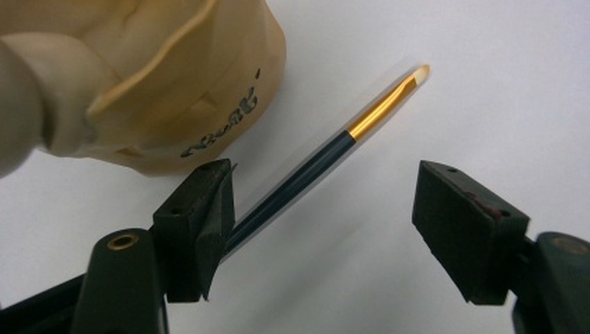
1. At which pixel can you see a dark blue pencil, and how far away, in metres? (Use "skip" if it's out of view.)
(306, 170), 0.128 m
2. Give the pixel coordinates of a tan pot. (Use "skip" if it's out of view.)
(209, 77)
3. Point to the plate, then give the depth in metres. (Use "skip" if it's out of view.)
skip
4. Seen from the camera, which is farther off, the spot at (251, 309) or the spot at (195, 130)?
the spot at (251, 309)
